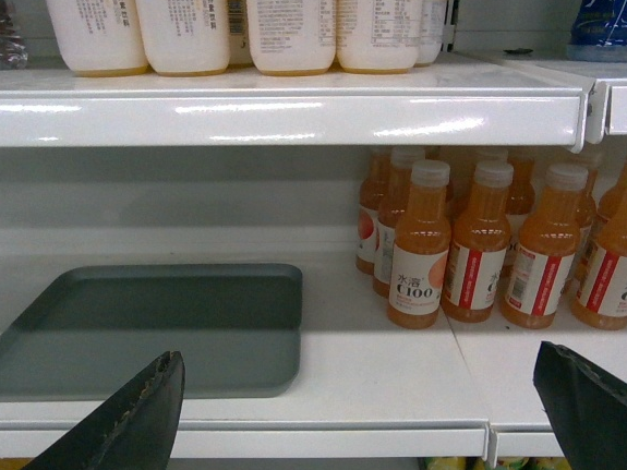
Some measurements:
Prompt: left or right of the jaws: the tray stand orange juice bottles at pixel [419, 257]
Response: right

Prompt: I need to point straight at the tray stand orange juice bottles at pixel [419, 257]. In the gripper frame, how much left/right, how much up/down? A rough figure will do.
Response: right 100 millimeters and down 171 millimeters

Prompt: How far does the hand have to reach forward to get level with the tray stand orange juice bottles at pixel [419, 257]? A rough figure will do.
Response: 358 millimeters

